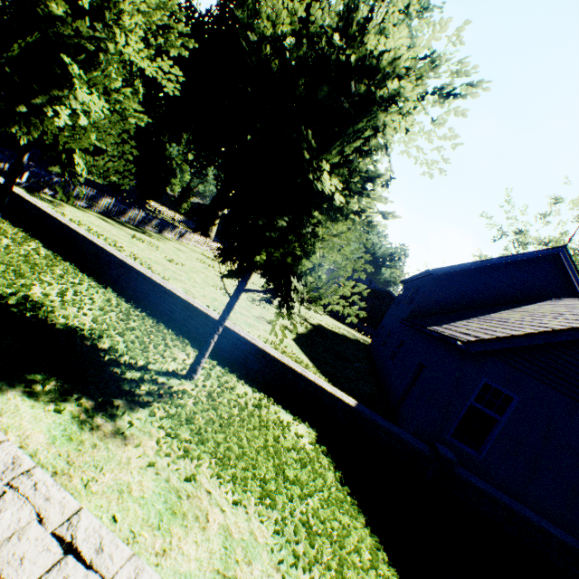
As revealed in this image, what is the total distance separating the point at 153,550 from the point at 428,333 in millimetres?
10320

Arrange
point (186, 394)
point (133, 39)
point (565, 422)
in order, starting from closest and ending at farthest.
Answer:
point (186, 394), point (133, 39), point (565, 422)

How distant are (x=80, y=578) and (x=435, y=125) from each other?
659cm

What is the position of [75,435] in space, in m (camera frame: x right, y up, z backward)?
(-2.50, -1.71, -3.39)

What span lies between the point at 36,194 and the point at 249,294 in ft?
39.9

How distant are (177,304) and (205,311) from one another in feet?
2.87

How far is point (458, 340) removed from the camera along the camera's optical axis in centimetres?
839

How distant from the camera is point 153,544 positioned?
276 centimetres

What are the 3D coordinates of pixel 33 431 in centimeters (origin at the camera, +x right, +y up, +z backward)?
(-280, -156, -317)

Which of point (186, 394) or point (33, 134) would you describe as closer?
point (186, 394)

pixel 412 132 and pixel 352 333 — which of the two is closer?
pixel 412 132

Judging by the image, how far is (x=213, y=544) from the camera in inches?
120

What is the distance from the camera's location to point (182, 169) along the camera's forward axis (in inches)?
2798

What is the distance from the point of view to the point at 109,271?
8539 mm

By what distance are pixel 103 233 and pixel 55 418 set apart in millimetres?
12853

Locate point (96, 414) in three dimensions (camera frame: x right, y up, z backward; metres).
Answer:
(-2.55, -1.65, -3.82)

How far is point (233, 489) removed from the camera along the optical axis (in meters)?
3.77

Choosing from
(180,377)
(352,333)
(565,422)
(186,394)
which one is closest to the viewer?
(186,394)

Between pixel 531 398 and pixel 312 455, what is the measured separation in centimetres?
669

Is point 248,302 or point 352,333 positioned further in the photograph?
point 352,333

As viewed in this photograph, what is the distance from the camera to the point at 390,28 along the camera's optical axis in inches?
191

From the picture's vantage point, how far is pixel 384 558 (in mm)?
4020

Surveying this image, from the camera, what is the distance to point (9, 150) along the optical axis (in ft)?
82.6
